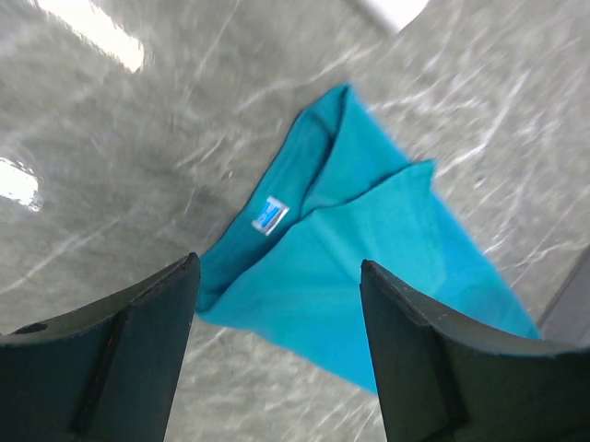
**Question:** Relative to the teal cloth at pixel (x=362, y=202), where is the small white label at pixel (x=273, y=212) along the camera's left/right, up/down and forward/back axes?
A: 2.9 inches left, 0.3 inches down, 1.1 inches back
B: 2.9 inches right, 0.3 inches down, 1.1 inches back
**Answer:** A

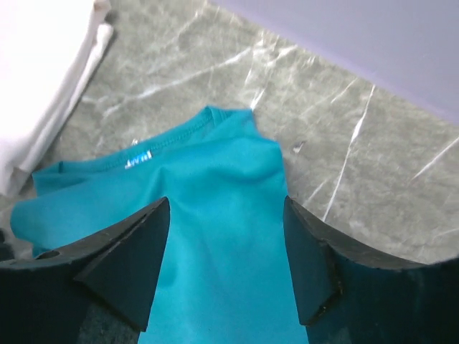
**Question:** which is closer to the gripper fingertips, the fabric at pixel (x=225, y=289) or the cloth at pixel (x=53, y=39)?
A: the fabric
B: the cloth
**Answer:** A

